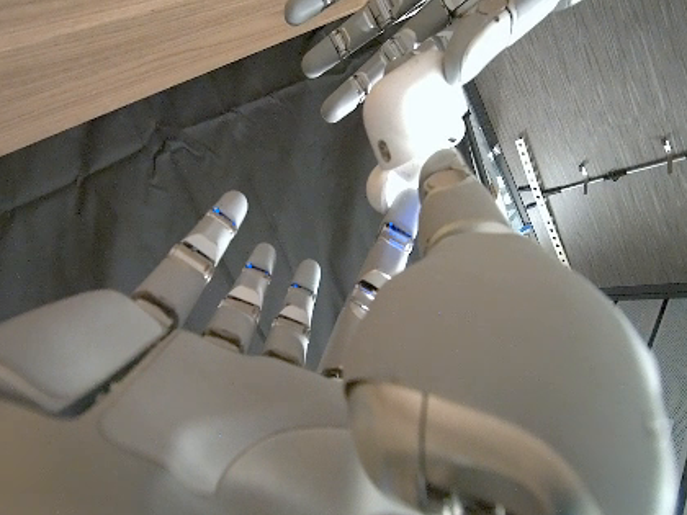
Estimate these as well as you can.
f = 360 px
Operator: Quick one: how much further out is the point at x=359, y=139 than the point at x=95, y=239?
(A) 11.9 centimetres (B) 19.7 centimetres (C) 7.2 centimetres (D) 32.6 centimetres
Robot: D
Operator: depth from camera for the point at x=40, y=252
(A) 77.2 centimetres (B) 38.4 centimetres
Robot: B
Operator: closest to cam between the point at x=511, y=156 and the point at x=108, y=120?
(A) the point at x=108, y=120 (B) the point at x=511, y=156
Robot: A
Operator: How far into the scene is the point at x=588, y=89, counting from the camera?
(A) 24.9 centimetres (B) 47.0 centimetres (C) 88.8 centimetres (D) 167.7 centimetres
Robot: D
Operator: What is the depth value of the point at x=97, y=144?
(A) 43.3 centimetres (B) 15.9 centimetres (C) 71.4 centimetres (D) 26.2 centimetres
Robot: A
